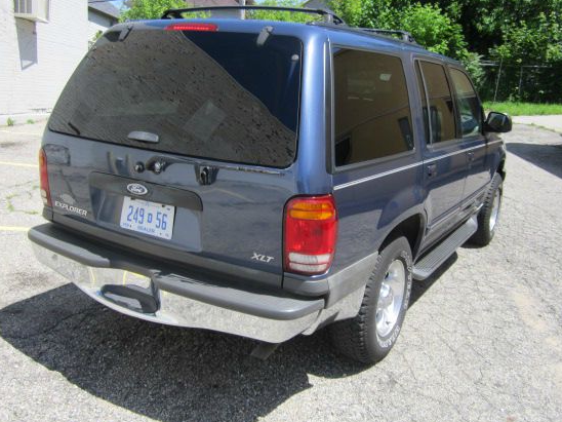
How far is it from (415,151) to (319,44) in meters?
1.12

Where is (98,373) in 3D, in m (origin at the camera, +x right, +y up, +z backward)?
(-1.01, -0.90, -3.05)

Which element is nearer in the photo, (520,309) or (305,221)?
(305,221)

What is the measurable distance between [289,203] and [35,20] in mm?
13272

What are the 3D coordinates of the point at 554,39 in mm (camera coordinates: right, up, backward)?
(12466, 7813, -24516)

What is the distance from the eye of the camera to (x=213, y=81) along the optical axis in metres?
2.66

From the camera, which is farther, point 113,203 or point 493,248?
point 493,248

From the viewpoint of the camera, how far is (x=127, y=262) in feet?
9.26

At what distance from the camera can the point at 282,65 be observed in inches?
101

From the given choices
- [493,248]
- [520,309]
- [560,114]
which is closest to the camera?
[520,309]

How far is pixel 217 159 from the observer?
8.37ft

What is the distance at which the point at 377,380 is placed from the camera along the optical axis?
10.4 ft

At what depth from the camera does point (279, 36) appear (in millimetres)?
2611

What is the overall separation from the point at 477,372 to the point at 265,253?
1.70 m

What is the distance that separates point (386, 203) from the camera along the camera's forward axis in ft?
9.81

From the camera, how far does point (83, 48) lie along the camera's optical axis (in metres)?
16.5

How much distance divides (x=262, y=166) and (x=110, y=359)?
157 centimetres

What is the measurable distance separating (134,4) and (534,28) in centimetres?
2109

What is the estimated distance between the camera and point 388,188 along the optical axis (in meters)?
3.00

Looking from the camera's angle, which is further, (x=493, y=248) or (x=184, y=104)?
(x=493, y=248)

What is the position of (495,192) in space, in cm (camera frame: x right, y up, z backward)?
(225, 19, -565)

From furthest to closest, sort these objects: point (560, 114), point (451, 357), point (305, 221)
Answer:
point (560, 114)
point (451, 357)
point (305, 221)

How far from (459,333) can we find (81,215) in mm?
2612
